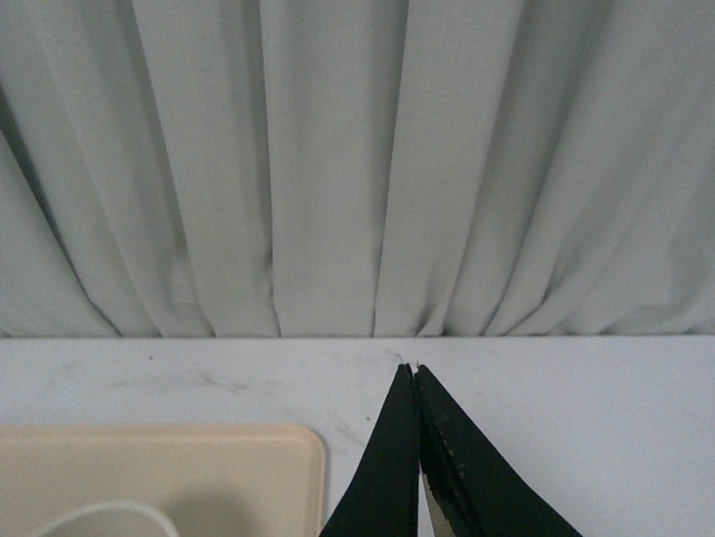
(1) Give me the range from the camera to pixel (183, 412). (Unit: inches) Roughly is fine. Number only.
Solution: 16
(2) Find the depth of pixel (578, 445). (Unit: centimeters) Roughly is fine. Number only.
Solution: 37
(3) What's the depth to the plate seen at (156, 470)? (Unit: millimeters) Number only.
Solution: 350
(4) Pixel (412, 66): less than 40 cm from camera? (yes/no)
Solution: yes
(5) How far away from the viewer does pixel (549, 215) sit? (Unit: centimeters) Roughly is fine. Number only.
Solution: 36
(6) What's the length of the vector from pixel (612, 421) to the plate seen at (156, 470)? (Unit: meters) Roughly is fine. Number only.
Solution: 0.39
